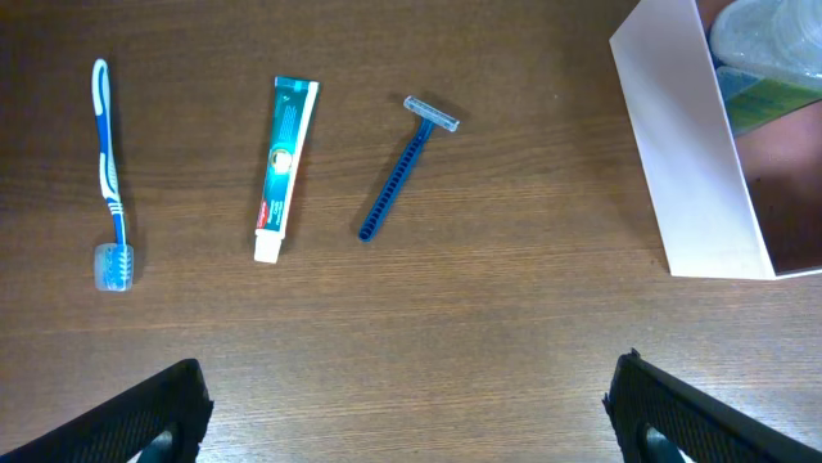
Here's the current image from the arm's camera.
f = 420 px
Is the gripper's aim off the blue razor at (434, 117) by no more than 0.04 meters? yes
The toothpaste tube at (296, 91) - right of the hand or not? no
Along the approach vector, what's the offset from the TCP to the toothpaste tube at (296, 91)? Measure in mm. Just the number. 271
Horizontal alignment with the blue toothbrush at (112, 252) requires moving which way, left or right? left
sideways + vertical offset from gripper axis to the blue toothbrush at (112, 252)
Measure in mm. left 229, down 81
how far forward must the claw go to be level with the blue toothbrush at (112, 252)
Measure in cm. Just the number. 20.6
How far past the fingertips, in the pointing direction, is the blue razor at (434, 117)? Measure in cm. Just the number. 25.1
